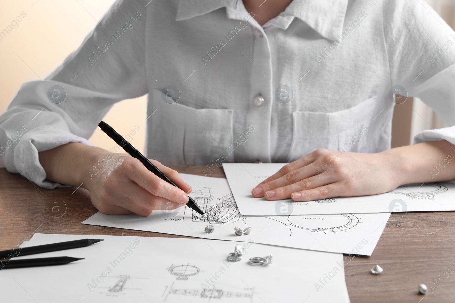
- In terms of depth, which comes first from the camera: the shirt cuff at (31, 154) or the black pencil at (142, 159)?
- the black pencil
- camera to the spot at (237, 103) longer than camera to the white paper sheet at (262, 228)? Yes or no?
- yes
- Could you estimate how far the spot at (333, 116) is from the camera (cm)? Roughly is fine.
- 68 centimetres
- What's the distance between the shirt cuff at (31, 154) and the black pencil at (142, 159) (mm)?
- 175 millimetres
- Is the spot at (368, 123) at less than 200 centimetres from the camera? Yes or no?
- yes
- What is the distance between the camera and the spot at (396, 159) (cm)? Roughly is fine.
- 52 centimetres
